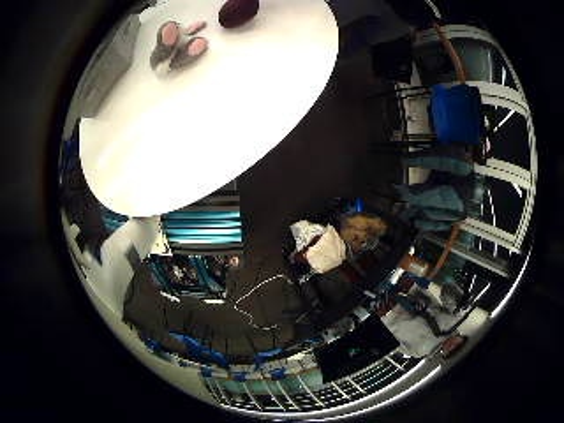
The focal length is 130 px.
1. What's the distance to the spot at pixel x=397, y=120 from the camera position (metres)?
1.543 metres
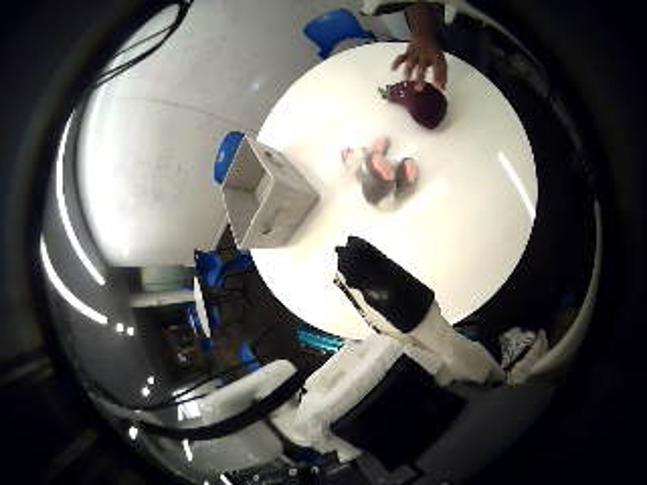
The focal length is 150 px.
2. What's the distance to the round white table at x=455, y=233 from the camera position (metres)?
0.226 metres
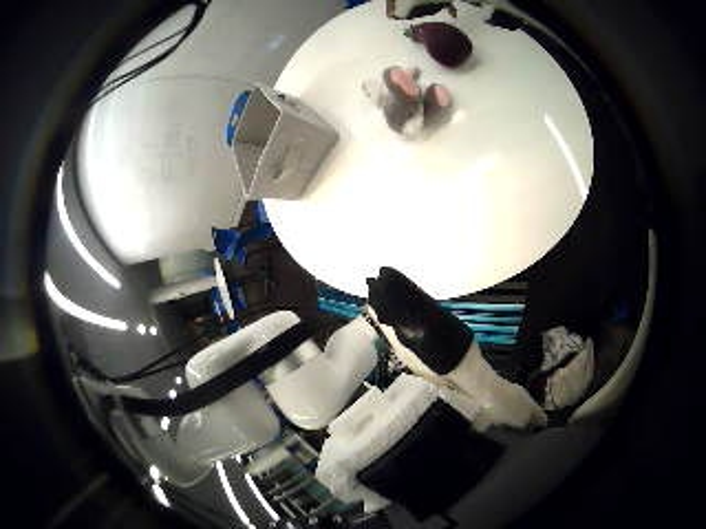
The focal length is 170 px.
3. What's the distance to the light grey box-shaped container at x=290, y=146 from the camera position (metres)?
0.297 metres
